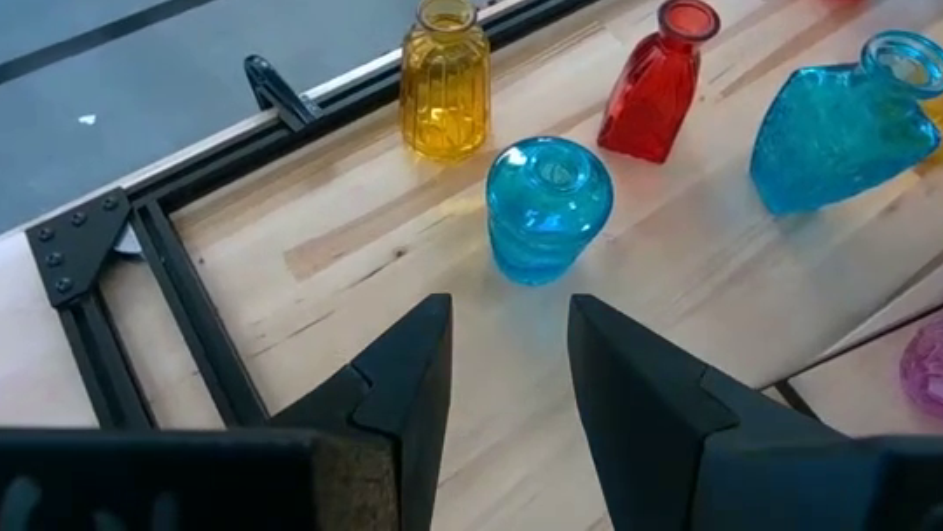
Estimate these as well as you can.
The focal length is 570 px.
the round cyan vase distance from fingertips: 18.9 cm
